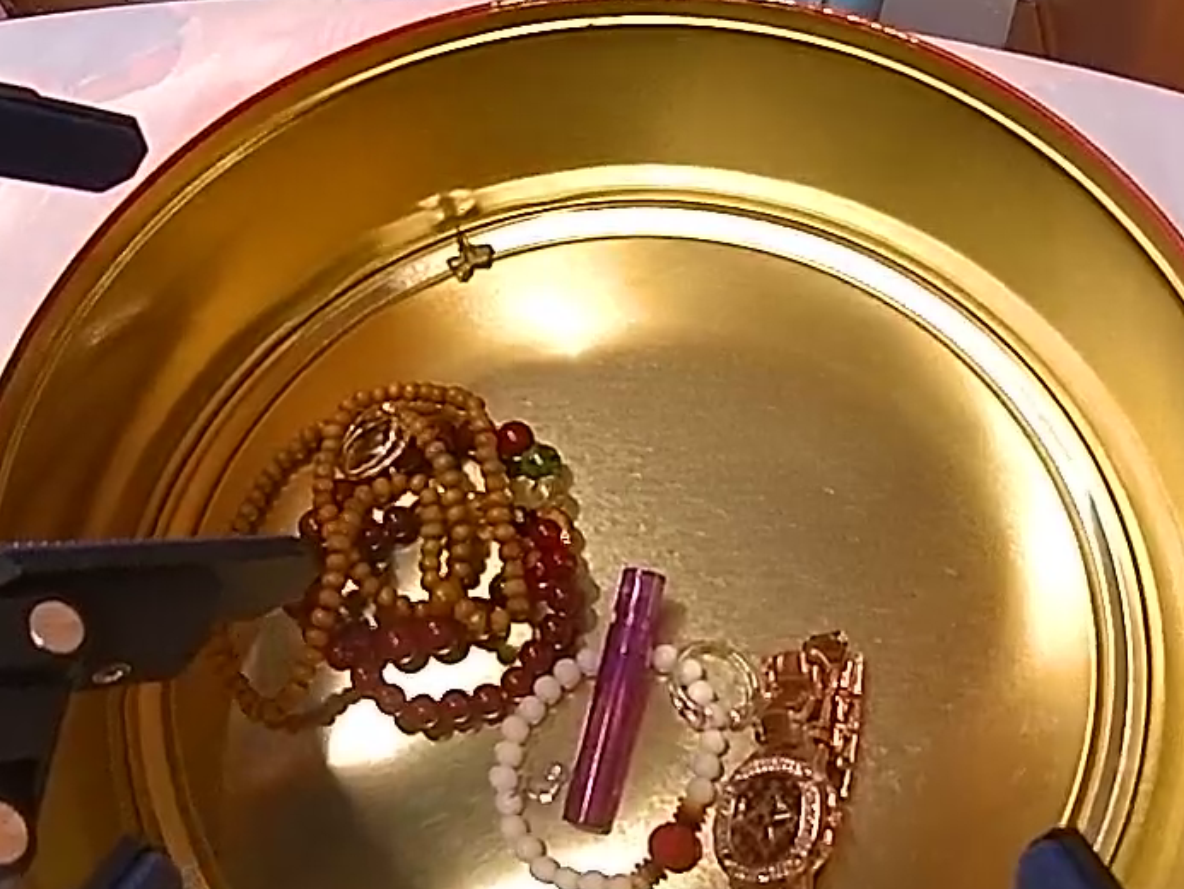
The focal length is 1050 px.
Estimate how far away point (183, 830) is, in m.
0.229
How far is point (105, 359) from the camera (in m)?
0.223
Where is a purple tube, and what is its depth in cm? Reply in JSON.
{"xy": [638, 597], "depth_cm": 23.8}
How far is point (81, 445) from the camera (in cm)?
22.2
